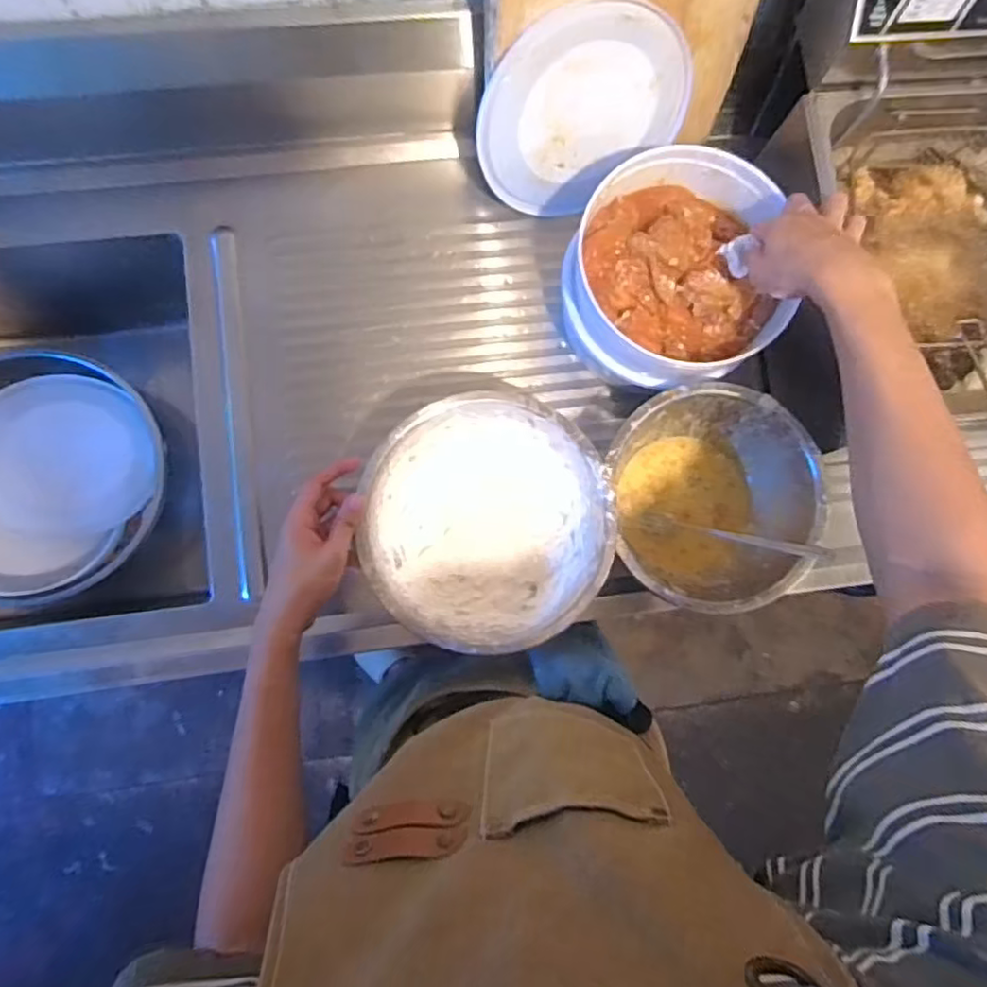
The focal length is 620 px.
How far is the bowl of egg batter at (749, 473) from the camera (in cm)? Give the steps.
Opposite edges: (715, 382), (715, 613)
True size ≈ 23.1 cm
Size in pixels = 613 - 382 = 231 px
Distance = focal length · true size / size in pixels = 620 · 23.1 / 231 = 62.0 cm
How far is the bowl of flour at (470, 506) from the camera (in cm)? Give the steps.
Opposite edges: (485, 391), (485, 654)
True size ≈ 25.9 cm
Size in pixels = 654 - 391 = 263 px
Distance = focal length · true size / size in pixels = 620 · 25.9 / 263 = 61.1 cm
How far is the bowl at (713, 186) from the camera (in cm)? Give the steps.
Opposite edges: (675, 144), (675, 387)
True size ≈ 24.4 cm
Size in pixels = 387 - 144 = 243 px
Distance = focal length · true size / size in pixels = 620 · 24.4 / 243 = 62.3 cm
